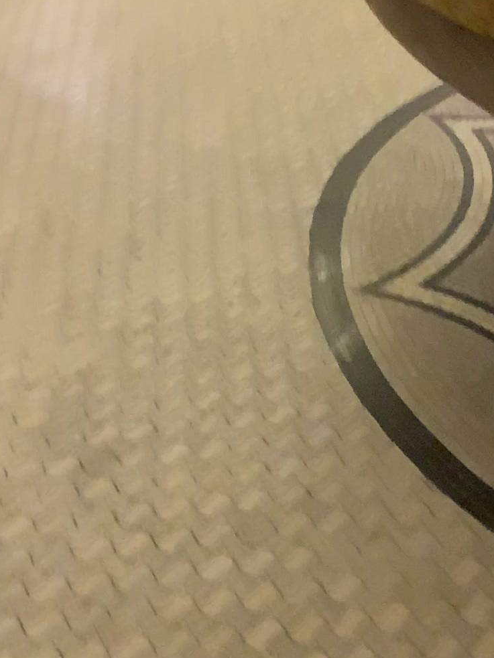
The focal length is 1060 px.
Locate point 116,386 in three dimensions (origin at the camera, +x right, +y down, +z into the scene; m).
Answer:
(-0.21, 0.09, 1.77)

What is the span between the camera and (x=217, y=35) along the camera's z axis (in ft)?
9.45

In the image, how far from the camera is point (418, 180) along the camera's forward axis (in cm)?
221

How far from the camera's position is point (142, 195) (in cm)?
223

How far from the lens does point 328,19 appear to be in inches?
115

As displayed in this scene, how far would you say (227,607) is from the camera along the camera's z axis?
142 centimetres

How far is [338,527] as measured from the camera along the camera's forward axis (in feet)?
4.95

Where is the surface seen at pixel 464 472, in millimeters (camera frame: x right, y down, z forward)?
(320, 211, 1565)

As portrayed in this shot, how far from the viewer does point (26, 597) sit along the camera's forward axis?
1454 millimetres

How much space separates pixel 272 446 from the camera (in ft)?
5.39

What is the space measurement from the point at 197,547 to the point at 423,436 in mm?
389

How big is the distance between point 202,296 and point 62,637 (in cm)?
73

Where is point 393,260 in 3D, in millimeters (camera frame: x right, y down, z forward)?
(276, -128, 1986)

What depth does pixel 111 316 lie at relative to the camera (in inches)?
75.5

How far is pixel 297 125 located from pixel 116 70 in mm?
575

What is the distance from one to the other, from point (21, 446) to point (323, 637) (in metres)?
0.58
